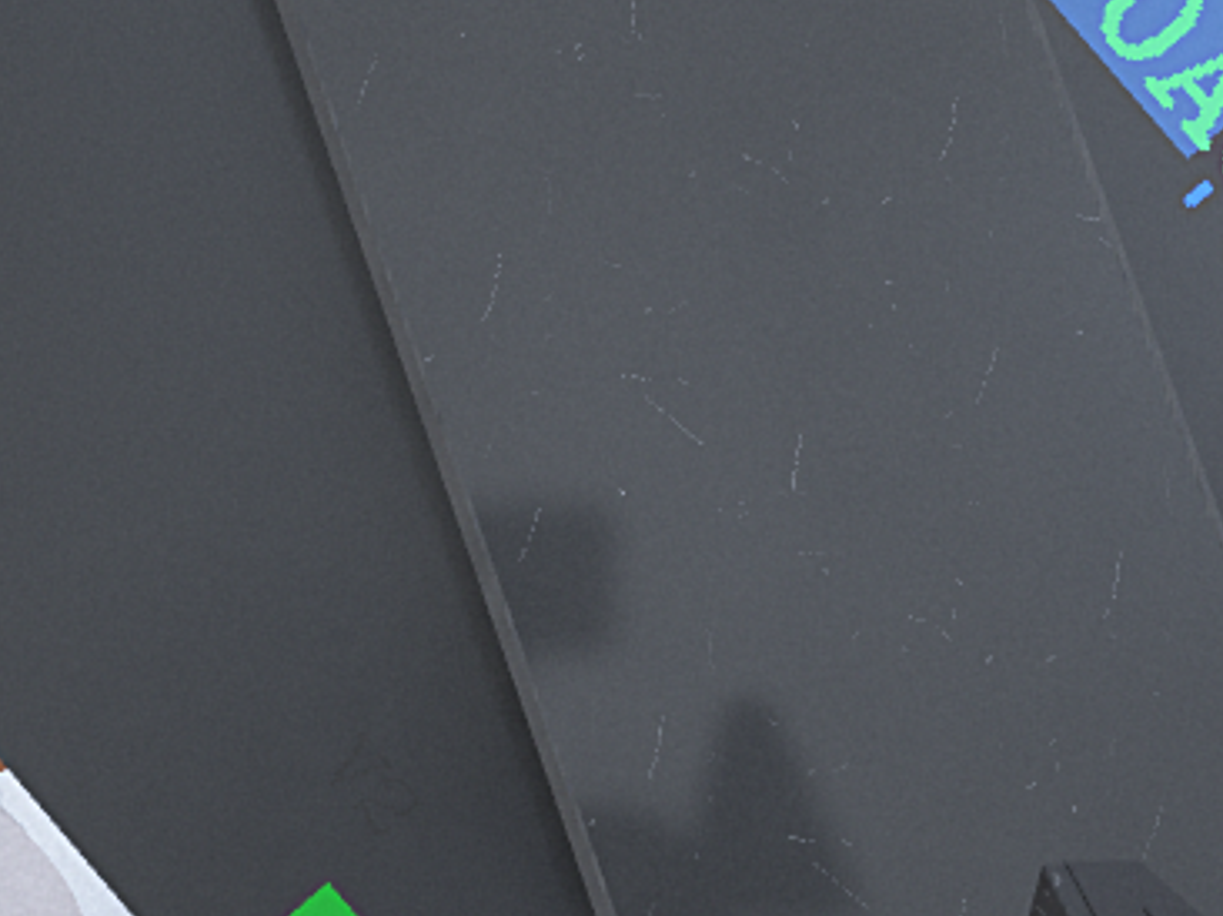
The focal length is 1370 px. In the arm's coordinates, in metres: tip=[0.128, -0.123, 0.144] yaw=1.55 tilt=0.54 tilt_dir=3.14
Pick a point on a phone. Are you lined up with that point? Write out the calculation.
Phone: at (776, 382)
Where the gripper would land: (492, 759)
Offset right in the picture ≈ 0.029 m
Offset up in the picture ≈ 0.040 m
Picture right, in the arm's axes = (cos(yaw), sin(yaw)) = (cos(1.55), sin(1.55)) = (0.021, 1.000)
Picture up, in the arm's axes = (-sin(yaw), cos(yaw)) = (-1.000, 0.021)
Move = offset right * picture right + offset up * picture up = 0.029 * (0.021, 1.000) + 0.040 * (-1.000, 0.021) = (-0.039, 0.030) m
Goal = tip + move = (0.128, -0.123) + (-0.039, 0.030) = (0.089, -0.093) m
Length of the move = sqrt((-0.039)^2 + 0.030^2) = 0.049 m
Lined up (within 0.02 m)? 0.049 >= 0.02, so no
